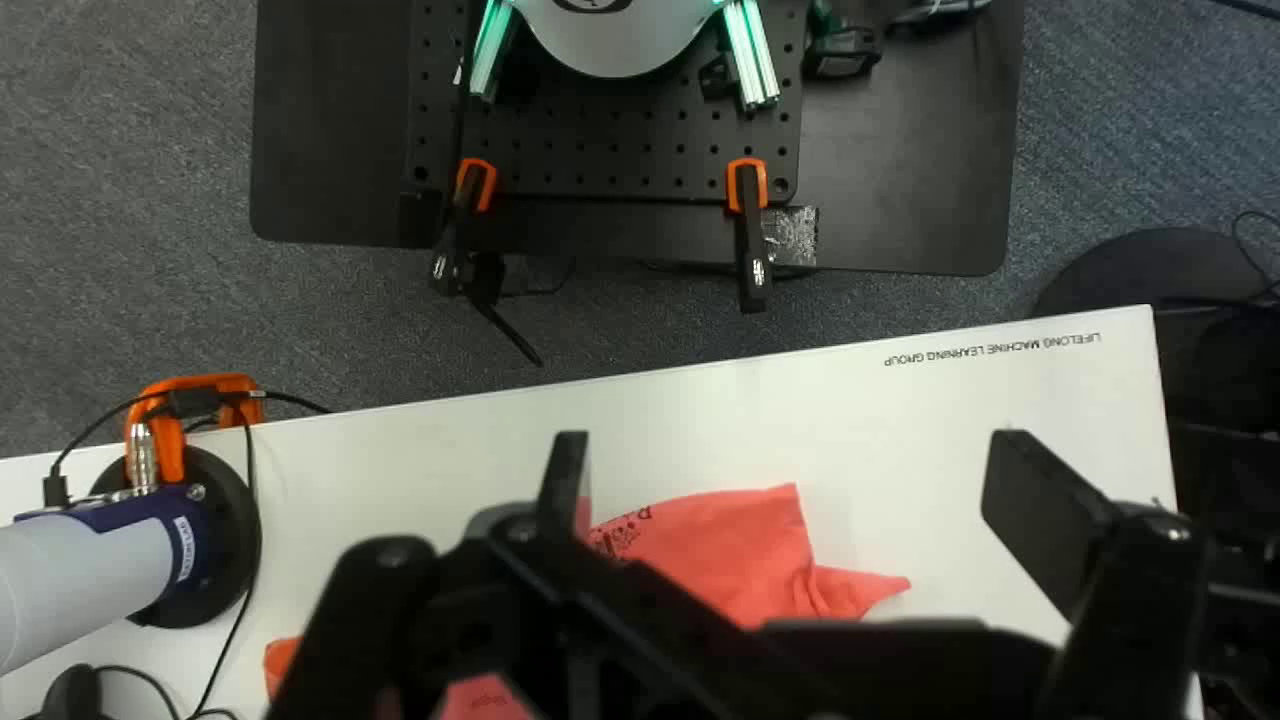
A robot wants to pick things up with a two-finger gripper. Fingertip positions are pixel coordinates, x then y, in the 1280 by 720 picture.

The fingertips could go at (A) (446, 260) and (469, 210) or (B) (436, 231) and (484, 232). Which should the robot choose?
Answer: B

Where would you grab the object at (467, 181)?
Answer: [[430, 215], [485, 233]]

